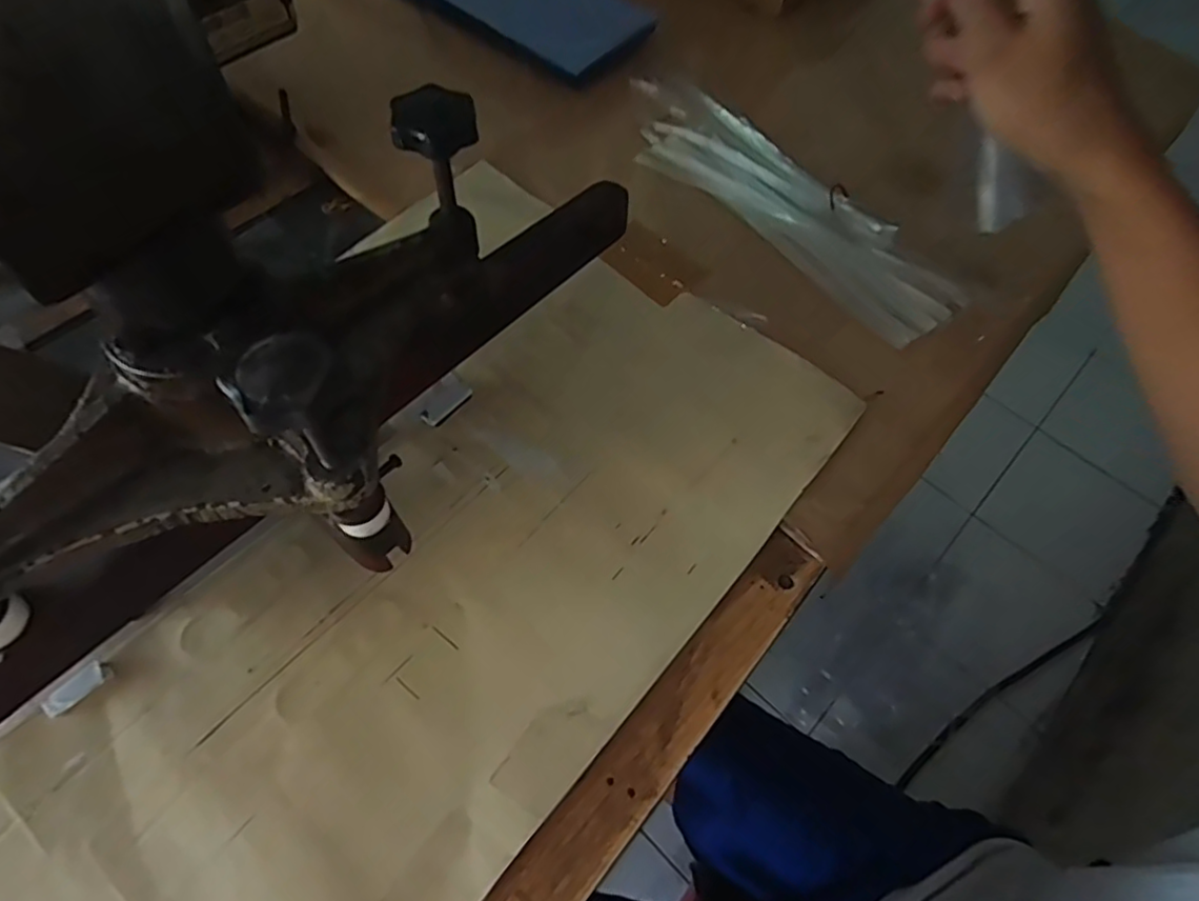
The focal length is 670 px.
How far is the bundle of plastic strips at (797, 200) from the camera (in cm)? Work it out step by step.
Endpoints: (632, 81), (953, 314)
True span: about 29.2 cm
Span in pixels = sqrt((953 - 632)^2 + (314 - 81)^2) = 397 px
Distance from the camera = focal length * true span / span in pixels = 670 * 29.2 / 397 = 49.3 cm
